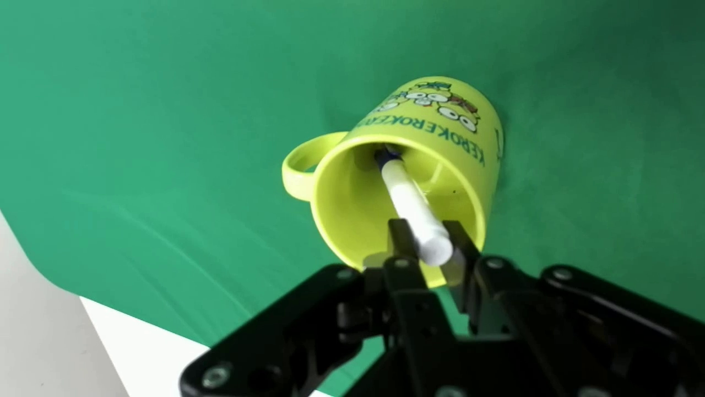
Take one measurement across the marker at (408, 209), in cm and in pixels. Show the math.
True span ~ 1.4 cm
Edges: (399, 215), (426, 201)
Span in the image = sqrt((426 - 399)**2 + (215 - 201)**2) = 30 px
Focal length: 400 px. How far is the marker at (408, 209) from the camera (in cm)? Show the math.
Distance = focal length * true span / span in the image = 400 * 1.4 / 30 = 18.7 cm
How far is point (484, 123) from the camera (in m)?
0.21
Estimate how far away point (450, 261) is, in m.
0.16
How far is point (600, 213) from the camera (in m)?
0.25
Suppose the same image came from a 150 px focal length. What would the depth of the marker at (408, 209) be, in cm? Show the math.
Distance = focal length * true span / span in the image = 150 * 1.4 / 30 = 7.0 cm
